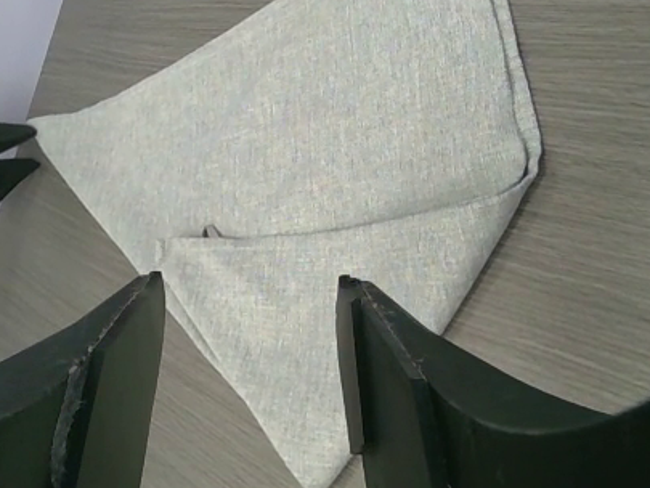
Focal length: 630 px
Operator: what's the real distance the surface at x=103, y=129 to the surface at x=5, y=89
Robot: 23.5cm.
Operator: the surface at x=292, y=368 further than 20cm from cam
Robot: Yep.
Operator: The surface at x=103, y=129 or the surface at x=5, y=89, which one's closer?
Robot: The surface at x=103, y=129.
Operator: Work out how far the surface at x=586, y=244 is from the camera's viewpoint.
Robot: 31.5cm.
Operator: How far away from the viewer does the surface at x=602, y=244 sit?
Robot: 31.1cm.
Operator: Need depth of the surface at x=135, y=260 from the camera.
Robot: 50.0cm.
